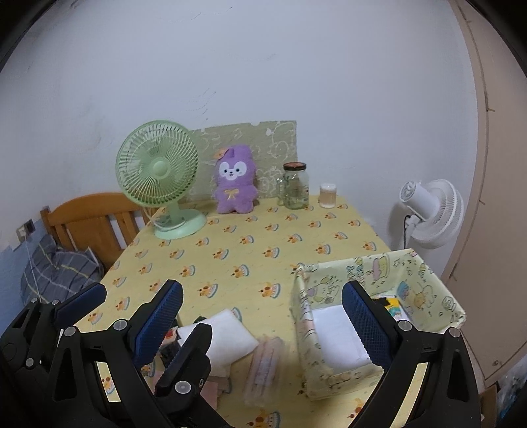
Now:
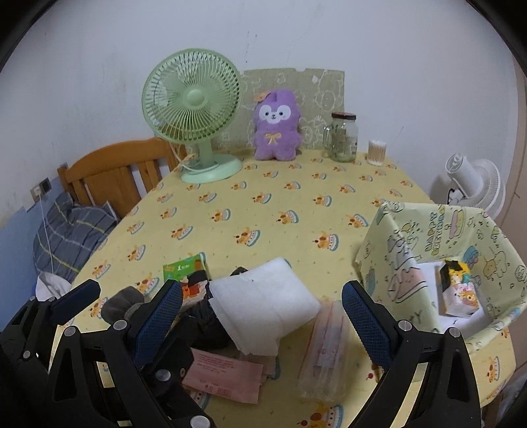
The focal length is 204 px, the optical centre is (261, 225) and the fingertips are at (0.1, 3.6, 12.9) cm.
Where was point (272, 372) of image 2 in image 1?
[225, 388]
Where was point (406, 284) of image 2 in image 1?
[303, 330]
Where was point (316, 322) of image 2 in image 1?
[254, 354]
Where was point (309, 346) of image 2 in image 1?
[250, 370]
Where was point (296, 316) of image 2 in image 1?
[238, 351]
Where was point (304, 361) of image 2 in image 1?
[247, 381]
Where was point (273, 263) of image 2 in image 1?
[221, 313]
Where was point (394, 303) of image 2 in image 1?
[302, 341]
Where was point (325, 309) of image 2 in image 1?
[261, 344]
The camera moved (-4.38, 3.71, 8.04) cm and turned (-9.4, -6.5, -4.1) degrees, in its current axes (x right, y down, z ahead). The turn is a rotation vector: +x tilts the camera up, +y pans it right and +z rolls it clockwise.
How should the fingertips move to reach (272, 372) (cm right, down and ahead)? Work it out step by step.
In image 1: (225, 388)
Lens distortion: too large to triangulate
Depth ≈ 14.5 cm
Right of the camera ≈ 0.9 cm
Down from the camera ≈ 12.9 cm
From the fingertips = (right, down, depth) - fingertips = (0.9, 12.9, 14.5) - (0.1, 3.6, 12.9) = (0.8, 9.3, 1.6) cm
If I closed now, would that point be between the fingertips? no
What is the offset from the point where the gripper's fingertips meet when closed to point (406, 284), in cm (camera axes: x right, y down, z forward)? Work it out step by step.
In image 1: (303, 330)
Lens distortion: too large to triangulate
Depth ≈ 11.1 cm
Right of the camera ≈ 10.1 cm
Down from the camera ≈ 4.1 cm
From the fingertips = (right, down, depth) - fingertips = (10.1, 4.1, 11.1) - (0.1, 3.6, 12.9) = (10.0, 0.5, -1.8) cm
If I closed now, would that point be between the fingertips? no
